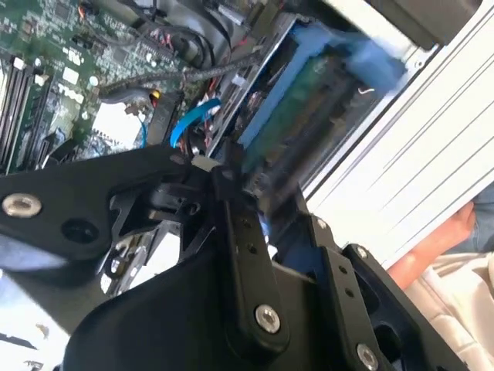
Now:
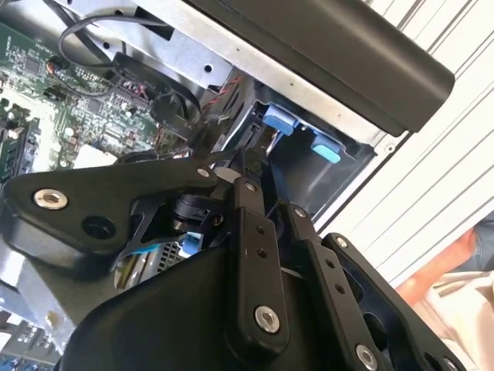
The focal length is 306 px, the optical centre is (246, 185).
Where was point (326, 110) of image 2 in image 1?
[364, 20]
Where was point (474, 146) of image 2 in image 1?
[480, 113]
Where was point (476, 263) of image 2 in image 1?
[473, 245]
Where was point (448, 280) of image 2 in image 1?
[448, 261]
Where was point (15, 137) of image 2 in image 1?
[41, 83]
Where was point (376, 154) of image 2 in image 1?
[406, 71]
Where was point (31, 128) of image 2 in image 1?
[55, 77]
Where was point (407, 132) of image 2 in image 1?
[437, 46]
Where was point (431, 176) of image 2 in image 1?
[438, 143]
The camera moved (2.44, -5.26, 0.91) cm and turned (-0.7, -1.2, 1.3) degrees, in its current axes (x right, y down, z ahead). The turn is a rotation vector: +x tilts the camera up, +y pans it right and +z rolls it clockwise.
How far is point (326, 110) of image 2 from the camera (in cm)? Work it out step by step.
Same point in image 1: (364, 20)
Lens distortion: small
Without the rotation = (364, 20) rotated by (0.7, 1.2, -1.3) degrees = (368, 11)
Shift in y = 11 - 110 = -99 px
Pixels from centre = 11 - 185 = -174 px
Depth = (focal length * move down - pixels from centre * move ahead) / shift = (306 * (-5.26) - (-174) * 0.91) / (-99) = (-1609.56 - (-158.34)) / (-99) = -1451.22 / (-99) = 14.7 cm
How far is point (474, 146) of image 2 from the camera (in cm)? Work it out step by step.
Same point in image 1: (480, 113)
Lens distortion: small
Without the rotation = (480, 113) rotated by (0.7, 1.2, -1.3) degrees = (489, 102)
Shift in y = 102 - 146 = -44 px
Pixels from centre = 102 - 185 = -83 px
Depth = (focal length * move down - pixels from centre * move ahead) / shift = (306 * (-5.26) - (-83) * 0.91) / (-44) = (-1609.56 - (-75.53)) / (-44) = -1534.03 / (-44) = 34.9 cm
